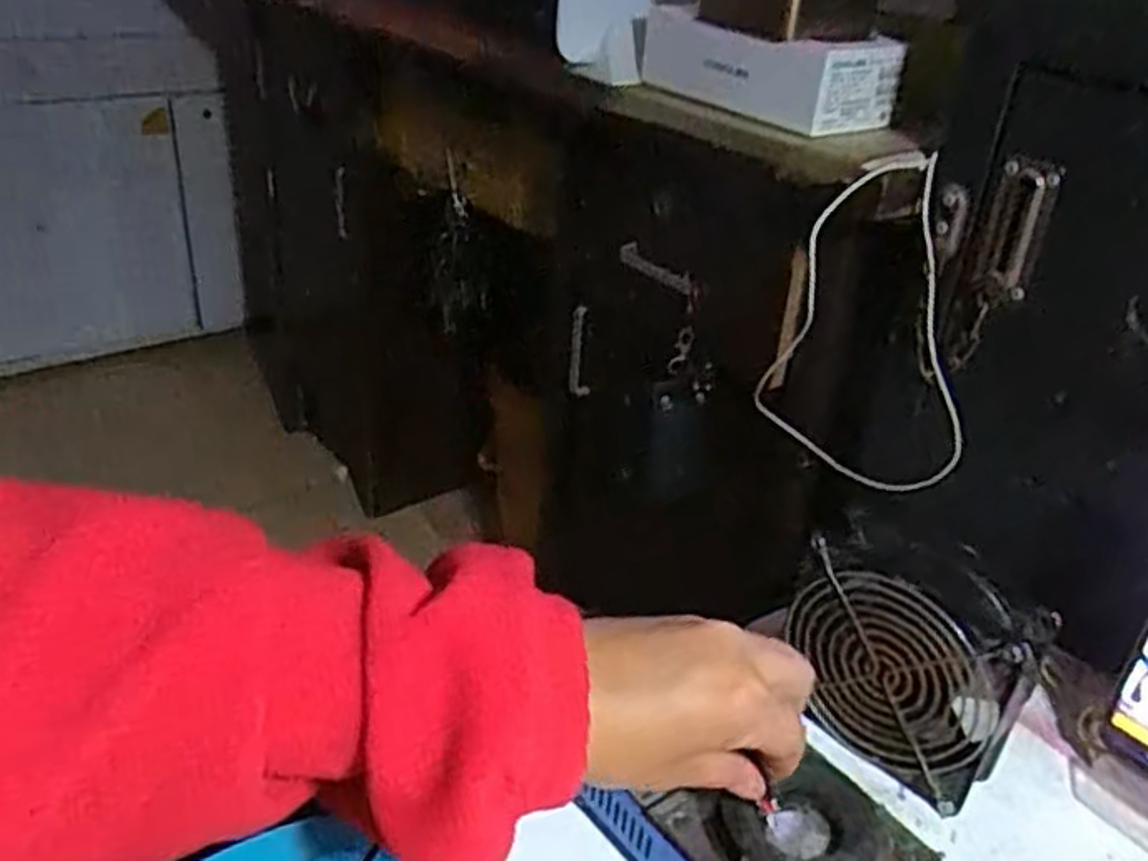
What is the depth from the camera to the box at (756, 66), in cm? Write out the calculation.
Opposite edges: (642, 56), (897, 94)
Actual span across the view: about 18.6 cm
Span in the image = sqrt((897 - 642)^2 + (94 - 56)^2) = 258 px
Focal length: about 960 px
Depth = focal length * actual span / span in the image = 960 * 18.6 / 258 = 69.2 cm
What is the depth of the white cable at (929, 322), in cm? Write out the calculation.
Opposite edges: (872, 161), (902, 494)
Actual span across the view: about 22.6 cm
Span in the image = sqrt((902 - 872)^2 + (494 - 161)^2) = 334 px
Depth = focal length * actual span / span in the image = 960 * 22.6 / 334 = 65.0 cm
